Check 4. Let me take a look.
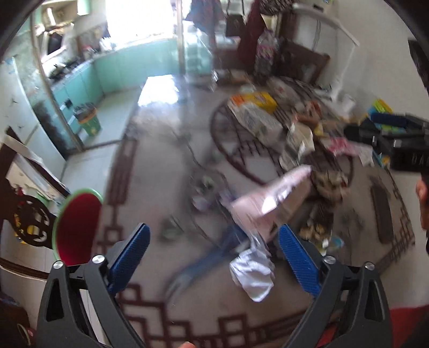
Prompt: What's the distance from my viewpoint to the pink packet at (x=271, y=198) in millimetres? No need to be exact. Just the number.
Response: 246

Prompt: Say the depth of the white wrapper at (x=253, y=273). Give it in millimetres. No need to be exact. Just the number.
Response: 184

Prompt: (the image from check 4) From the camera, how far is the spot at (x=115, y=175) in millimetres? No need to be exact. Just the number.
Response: 308

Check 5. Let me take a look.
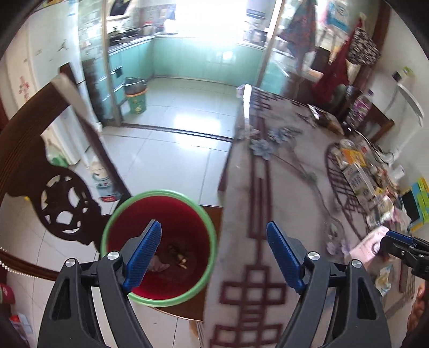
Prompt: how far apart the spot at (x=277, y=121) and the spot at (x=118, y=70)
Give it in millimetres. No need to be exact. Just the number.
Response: 1860

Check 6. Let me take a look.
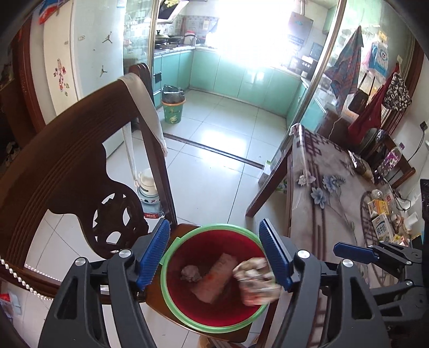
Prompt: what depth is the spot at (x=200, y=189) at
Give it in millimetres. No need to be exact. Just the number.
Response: 1238

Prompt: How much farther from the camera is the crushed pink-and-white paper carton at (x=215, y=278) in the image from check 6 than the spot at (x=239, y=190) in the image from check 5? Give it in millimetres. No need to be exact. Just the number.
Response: 88

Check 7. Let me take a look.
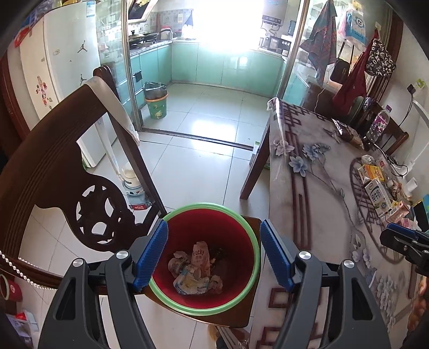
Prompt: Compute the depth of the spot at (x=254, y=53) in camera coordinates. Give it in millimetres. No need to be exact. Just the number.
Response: 1788

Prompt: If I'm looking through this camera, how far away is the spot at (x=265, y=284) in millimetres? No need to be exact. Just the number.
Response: 230

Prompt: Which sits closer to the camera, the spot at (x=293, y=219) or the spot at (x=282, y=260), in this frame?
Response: spot at (x=282, y=260)

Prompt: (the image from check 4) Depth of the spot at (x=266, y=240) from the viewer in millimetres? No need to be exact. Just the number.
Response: 238

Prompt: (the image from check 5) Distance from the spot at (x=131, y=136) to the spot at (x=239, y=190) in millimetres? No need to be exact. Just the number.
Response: 1420

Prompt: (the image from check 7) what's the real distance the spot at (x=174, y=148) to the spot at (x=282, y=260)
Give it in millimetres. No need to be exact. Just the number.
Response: 1441

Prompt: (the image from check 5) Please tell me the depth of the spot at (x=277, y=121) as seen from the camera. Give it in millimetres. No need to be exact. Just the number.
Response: 458

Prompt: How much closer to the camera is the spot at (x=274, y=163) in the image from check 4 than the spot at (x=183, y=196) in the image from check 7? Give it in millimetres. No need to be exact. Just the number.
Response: 807

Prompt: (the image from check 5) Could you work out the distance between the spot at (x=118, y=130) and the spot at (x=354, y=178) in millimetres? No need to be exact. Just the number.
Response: 1794

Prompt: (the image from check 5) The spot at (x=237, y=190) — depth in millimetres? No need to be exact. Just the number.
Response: 303

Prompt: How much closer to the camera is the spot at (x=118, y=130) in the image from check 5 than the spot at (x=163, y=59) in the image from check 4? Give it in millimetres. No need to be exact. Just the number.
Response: 499

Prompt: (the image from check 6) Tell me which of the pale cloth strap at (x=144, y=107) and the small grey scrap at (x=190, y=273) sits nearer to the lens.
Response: pale cloth strap

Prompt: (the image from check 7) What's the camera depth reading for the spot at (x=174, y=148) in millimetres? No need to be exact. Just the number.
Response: 1421

